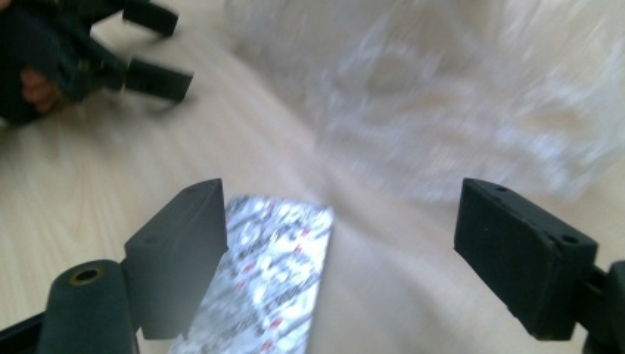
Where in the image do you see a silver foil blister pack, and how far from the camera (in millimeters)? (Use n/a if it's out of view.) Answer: [269, 275], 150 millimetres
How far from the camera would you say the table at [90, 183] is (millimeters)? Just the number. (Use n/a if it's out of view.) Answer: 206
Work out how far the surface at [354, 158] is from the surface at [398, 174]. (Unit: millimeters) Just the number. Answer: 27
